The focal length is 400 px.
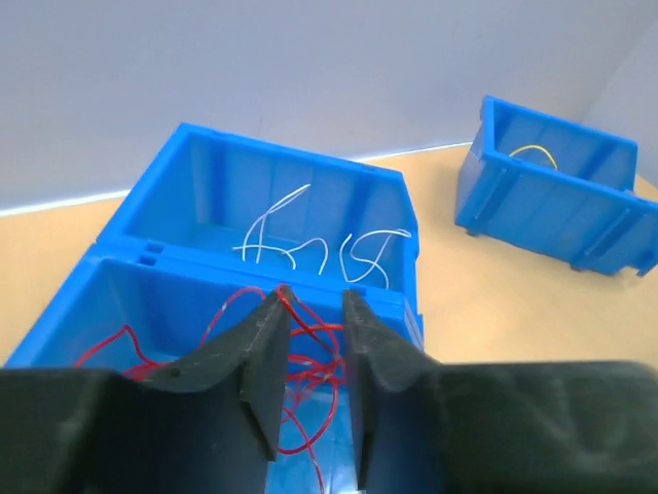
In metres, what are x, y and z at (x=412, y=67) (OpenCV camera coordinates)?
(0.101, -0.231, 0.499)

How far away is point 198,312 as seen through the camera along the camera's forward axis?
0.893 ft

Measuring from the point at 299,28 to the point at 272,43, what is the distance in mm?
31

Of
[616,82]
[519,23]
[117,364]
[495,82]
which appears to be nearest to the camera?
[117,364]

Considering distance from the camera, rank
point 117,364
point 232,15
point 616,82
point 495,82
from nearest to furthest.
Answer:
point 117,364
point 232,15
point 495,82
point 616,82

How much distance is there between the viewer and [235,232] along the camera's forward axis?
42.1 cm

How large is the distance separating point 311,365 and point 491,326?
20.7 cm

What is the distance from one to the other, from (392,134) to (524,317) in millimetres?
303

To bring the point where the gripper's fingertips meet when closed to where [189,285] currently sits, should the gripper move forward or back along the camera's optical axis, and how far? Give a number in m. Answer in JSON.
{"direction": "forward", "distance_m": 0.103}

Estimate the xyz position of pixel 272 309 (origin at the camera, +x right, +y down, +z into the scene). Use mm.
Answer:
(-17, 17, 119)

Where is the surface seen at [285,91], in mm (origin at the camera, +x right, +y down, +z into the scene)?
(-52, -179, 443)

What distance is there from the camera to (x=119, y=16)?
0.32 meters

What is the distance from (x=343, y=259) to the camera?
423 millimetres

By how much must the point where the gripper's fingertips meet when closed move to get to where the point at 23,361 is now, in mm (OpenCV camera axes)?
(-145, 37, 45)

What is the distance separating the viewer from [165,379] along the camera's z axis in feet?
0.23

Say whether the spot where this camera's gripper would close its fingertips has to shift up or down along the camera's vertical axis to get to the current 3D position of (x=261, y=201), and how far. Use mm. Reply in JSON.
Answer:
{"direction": "up", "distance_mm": 66}

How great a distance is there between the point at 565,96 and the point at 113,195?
0.73m

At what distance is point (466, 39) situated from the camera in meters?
0.51

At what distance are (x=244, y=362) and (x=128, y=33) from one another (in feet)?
1.18

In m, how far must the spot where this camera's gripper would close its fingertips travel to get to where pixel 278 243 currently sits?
0.28

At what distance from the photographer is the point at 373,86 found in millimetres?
495

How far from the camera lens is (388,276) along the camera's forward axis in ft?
1.33

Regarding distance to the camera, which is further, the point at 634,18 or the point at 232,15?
the point at 634,18

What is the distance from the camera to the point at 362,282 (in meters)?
0.41

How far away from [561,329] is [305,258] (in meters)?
0.28

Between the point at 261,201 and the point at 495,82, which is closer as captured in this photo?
the point at 261,201
